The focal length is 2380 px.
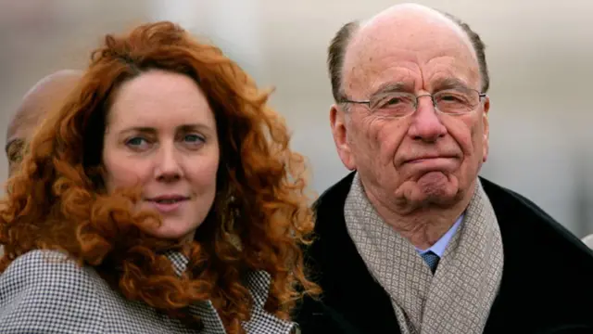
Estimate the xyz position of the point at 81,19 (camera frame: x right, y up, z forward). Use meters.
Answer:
(-0.91, 0.62, 10.00)

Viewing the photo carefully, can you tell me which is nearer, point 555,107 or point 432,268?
point 432,268

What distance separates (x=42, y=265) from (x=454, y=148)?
1715mm

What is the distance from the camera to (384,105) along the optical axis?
6301 millimetres

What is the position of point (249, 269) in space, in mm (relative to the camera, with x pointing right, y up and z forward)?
(-109, -239, 5555)

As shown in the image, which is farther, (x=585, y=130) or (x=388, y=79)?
(x=585, y=130)

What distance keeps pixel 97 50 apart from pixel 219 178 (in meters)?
0.44

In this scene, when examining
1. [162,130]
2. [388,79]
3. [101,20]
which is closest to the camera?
[162,130]

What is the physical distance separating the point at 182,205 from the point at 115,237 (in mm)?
260

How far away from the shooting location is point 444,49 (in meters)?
6.37

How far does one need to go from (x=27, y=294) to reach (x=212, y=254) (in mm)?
841

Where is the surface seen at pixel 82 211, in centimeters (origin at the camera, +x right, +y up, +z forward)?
(-44, -9, 487)

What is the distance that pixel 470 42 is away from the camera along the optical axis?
6.52 m

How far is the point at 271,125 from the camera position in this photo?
18.5 ft

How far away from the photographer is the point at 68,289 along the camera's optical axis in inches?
186

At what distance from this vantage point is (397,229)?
21.0 ft

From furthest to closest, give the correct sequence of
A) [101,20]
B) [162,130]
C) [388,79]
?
1. [101,20]
2. [388,79]
3. [162,130]

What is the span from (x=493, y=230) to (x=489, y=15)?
12.8 ft

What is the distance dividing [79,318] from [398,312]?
156 centimetres

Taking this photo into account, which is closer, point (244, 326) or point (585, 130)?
point (244, 326)

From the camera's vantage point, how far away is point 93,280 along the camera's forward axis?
15.8 ft

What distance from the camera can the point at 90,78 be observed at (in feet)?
17.0

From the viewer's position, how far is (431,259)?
6.37 m
